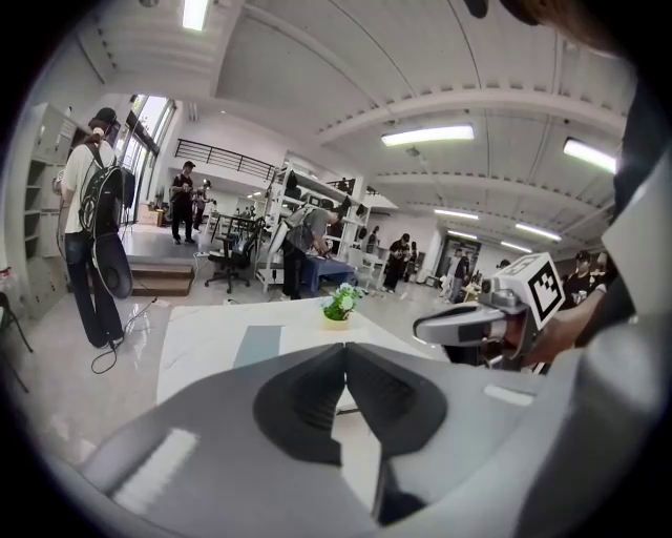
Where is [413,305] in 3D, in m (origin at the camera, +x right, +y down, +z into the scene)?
(1.689, 0.864, 3.384)

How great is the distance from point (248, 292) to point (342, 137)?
3148mm

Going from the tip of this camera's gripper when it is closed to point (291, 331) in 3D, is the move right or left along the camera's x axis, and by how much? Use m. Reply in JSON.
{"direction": "left", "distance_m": 0.120}

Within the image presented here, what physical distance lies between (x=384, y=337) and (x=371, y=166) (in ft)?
13.073

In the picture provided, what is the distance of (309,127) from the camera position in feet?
7.581

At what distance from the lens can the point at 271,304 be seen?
1.989 feet

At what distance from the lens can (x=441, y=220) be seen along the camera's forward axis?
5138 millimetres

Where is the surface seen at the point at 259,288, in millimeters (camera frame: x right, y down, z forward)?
(-1243, 327, 2313)

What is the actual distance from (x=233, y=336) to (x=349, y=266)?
2.197 meters

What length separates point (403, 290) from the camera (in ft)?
14.596

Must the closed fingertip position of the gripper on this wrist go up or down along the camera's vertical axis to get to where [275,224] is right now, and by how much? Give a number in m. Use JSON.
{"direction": "up", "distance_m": 0.672}

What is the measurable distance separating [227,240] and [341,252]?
2.666 meters

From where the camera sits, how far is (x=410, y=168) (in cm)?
297.8

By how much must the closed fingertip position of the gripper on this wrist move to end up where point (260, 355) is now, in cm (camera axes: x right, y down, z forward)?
(-15.3, 11.0, 14.3)

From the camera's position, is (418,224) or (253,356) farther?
(418,224)

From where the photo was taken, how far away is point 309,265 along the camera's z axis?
2.113 metres

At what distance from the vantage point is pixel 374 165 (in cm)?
330.4

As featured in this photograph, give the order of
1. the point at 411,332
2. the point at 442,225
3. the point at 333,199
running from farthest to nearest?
the point at 442,225, the point at 333,199, the point at 411,332

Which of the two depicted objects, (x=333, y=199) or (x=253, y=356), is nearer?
(x=253, y=356)

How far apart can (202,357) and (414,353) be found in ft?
2.030

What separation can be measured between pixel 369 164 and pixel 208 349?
163.69 inches

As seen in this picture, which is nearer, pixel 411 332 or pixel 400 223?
pixel 411 332

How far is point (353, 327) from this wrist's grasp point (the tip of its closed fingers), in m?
0.510

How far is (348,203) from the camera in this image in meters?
2.829

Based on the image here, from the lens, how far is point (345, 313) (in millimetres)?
441

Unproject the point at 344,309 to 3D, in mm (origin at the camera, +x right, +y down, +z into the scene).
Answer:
(15, 116, 430)

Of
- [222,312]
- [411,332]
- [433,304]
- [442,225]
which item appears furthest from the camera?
[442,225]
